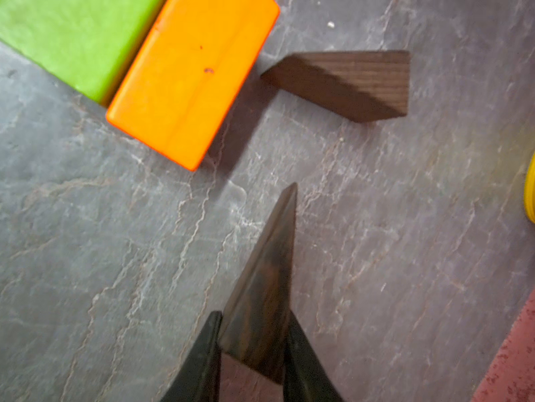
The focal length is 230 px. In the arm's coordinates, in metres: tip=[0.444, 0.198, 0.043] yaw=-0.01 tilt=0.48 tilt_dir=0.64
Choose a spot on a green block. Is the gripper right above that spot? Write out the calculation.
Green block: pixel (82, 38)
Going straight down, the gripper lands at: (249, 325)
Gap right in the image ≈ -0.049 m
Gap up in the image ≈ 0.096 m
Image right, in the arm's axes = (cos(yaw), sin(yaw)) = (cos(-0.01), sin(-0.01)) = (1.000, -0.010)
Image up, in the arm's axes = (-sin(yaw), cos(yaw)) = (0.010, 1.000)
Move = gap right * image right + gap up * image up = -0.049 * (1.000, -0.010) + 0.096 * (0.010, 1.000) = (-0.048, 0.096) m
Target = tip + move = (0.444, 0.198) + (-0.048, 0.096) = (0.396, 0.294) m
Distance to move = sqrt((-0.048)^2 + 0.096^2) = 0.107 m
Lined up (within 0.02 m)? 0.107 >= 0.02, so no
